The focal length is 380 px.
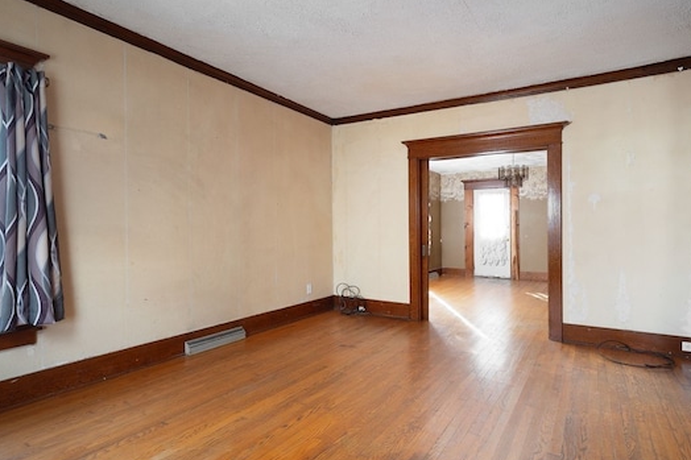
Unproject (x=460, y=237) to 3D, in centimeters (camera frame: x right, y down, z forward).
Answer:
(300, 21, 966)

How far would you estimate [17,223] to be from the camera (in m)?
2.54

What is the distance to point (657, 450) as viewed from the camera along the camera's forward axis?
75.2 inches

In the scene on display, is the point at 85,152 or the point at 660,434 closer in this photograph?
the point at 660,434

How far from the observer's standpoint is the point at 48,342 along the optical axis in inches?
110

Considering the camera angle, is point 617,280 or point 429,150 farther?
point 429,150

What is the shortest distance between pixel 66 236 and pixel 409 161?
12.0ft

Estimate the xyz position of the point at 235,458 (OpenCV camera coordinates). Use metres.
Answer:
(-0.56, 1.18, 2.02)

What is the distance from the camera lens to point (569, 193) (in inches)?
153

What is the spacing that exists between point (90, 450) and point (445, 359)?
8.54ft

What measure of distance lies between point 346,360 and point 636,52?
12.5ft

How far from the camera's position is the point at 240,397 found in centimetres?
276

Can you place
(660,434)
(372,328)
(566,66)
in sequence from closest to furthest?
(660,434)
(566,66)
(372,328)

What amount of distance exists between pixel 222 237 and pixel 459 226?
710 centimetres

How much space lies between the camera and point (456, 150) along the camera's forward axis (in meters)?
4.61

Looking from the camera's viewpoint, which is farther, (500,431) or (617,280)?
(617,280)

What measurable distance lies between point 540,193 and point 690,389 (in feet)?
21.8

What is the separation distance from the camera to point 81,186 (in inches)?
117

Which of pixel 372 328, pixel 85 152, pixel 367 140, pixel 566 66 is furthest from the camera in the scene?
pixel 367 140

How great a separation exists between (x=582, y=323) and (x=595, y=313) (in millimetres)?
168

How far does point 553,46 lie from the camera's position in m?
3.21

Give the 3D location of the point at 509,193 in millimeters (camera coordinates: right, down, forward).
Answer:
(4000, -895, 8996)

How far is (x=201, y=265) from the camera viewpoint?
3800 millimetres
